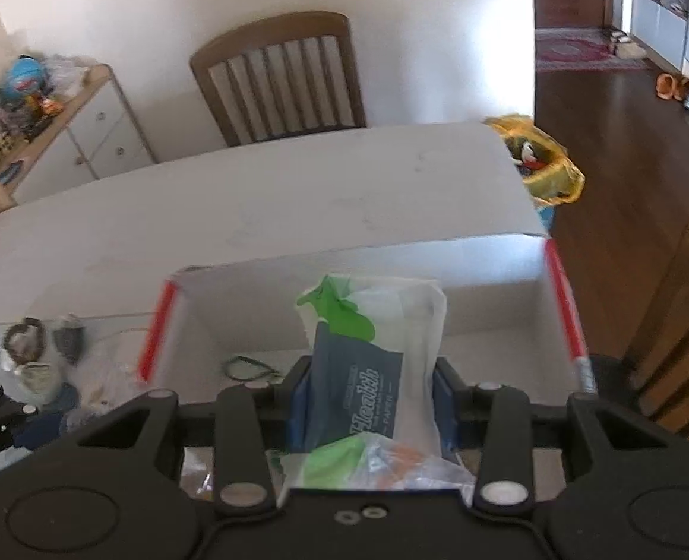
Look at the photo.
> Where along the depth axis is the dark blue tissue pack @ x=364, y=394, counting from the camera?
125 millimeters
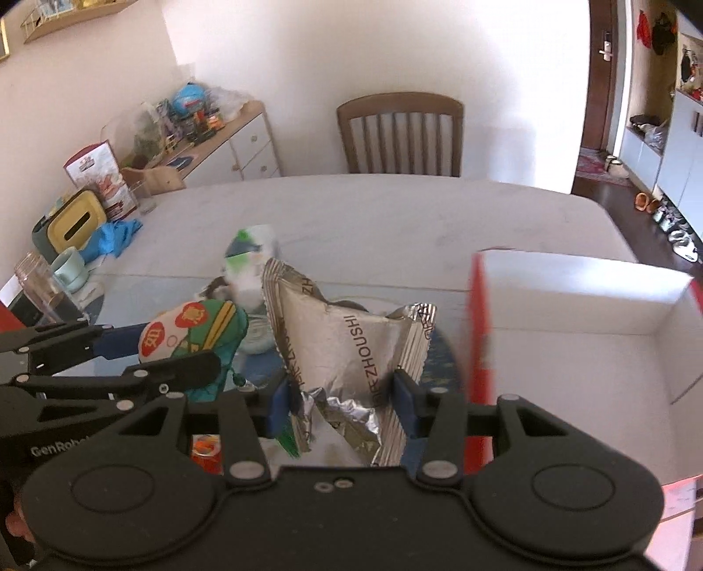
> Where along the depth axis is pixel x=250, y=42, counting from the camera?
922 millimeters
